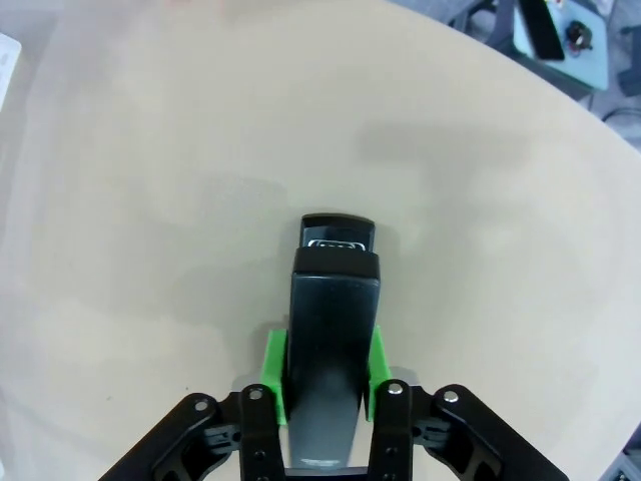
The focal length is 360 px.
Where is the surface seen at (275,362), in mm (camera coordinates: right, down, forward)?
(-17, 43, 132)

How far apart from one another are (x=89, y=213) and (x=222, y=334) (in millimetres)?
95

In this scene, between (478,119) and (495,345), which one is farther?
(495,345)

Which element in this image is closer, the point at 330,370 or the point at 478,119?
the point at 330,370

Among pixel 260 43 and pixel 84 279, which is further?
pixel 84 279

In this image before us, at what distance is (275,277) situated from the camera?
0.548ft

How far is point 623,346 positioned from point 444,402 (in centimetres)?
17.1

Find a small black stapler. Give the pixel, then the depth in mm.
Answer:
[333,301], 111 mm

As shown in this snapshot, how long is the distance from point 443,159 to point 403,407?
0.106 m

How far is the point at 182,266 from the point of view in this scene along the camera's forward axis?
6.60 inches

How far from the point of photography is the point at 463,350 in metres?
0.172

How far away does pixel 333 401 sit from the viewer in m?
0.127

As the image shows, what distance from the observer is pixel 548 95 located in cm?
14.5

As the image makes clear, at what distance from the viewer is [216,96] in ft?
0.496

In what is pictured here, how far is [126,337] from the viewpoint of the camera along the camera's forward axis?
177 mm

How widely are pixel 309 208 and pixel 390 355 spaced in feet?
0.268

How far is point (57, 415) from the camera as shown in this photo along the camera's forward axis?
7.64 inches

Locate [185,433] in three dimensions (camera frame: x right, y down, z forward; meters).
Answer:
(-0.039, 0.053, 0.090)
